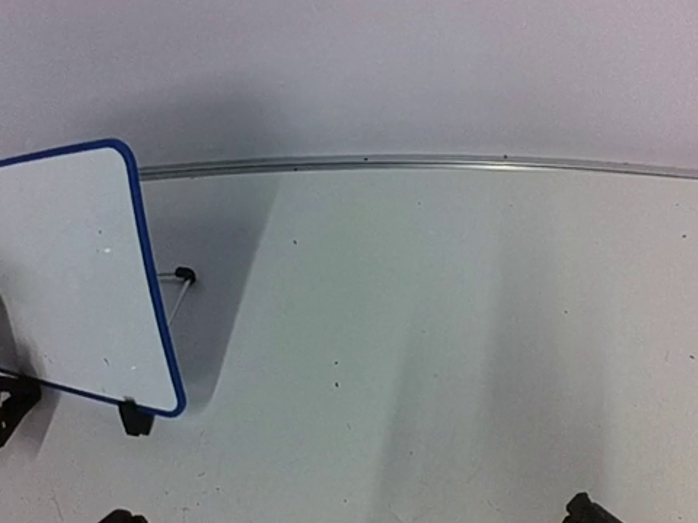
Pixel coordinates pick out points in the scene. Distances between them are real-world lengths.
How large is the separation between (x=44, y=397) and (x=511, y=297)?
0.455 meters

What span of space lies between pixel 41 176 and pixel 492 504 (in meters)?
0.385

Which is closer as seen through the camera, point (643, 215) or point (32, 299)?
point (32, 299)

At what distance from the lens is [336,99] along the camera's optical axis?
502 millimetres

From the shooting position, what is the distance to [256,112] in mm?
538

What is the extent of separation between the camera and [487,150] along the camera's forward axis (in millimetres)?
509

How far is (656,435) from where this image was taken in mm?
294

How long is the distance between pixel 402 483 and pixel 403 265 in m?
0.187

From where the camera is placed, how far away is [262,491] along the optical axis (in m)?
0.335

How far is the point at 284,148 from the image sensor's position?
57.6cm

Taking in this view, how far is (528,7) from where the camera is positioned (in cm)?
37.3

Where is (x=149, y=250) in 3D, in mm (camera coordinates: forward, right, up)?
(309, -130, 8)

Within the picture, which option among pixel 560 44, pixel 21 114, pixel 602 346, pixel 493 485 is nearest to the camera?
pixel 493 485

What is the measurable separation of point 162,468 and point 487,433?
25.6 centimetres

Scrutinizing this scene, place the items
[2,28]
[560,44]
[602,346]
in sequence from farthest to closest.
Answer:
[2,28] → [560,44] → [602,346]

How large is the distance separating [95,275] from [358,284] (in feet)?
0.709

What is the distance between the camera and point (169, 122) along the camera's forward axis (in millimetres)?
576

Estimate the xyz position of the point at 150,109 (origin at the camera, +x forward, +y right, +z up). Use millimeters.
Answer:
(562, -241, 188)

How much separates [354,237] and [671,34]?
35.0 cm

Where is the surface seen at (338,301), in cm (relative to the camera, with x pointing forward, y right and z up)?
(42.4, -0.9, -3.4)

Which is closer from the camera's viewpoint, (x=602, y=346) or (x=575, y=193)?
(x=602, y=346)

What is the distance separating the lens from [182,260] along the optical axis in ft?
1.635

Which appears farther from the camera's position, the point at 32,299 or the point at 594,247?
the point at 594,247
